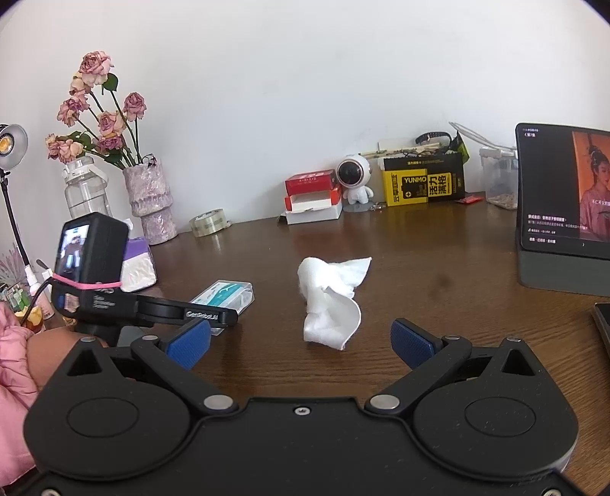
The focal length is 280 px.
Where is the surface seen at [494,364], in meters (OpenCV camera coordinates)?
(0.055, 0.032, 0.061)

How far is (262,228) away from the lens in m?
0.644

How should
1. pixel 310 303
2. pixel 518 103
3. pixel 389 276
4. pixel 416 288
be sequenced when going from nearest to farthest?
pixel 310 303 < pixel 416 288 < pixel 389 276 < pixel 518 103

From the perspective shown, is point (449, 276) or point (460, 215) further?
point (460, 215)

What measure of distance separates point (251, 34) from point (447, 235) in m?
0.654

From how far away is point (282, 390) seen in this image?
8.05 inches

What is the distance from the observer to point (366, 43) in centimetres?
52.7

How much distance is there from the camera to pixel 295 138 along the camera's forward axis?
655 mm

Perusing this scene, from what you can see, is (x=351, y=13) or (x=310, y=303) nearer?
(x=310, y=303)

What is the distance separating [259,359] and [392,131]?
23.05 inches

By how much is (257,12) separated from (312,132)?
1.229 feet

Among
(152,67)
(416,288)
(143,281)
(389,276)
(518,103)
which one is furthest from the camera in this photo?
(152,67)

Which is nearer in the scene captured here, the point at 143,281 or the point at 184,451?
the point at 184,451

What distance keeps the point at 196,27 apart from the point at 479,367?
0.888 m

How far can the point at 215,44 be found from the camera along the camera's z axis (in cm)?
58.0

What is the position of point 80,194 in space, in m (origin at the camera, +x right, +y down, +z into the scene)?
(-0.475, -0.123, 0.471)

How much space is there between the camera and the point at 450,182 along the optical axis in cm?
55.8

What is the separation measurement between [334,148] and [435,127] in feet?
0.847

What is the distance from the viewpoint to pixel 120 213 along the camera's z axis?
0.769 m

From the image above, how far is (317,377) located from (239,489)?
0.628 ft

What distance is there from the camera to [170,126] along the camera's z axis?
685 millimetres

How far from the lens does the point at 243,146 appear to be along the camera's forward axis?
26.90 inches

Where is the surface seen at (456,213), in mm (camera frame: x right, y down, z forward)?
(304, -72, 488)
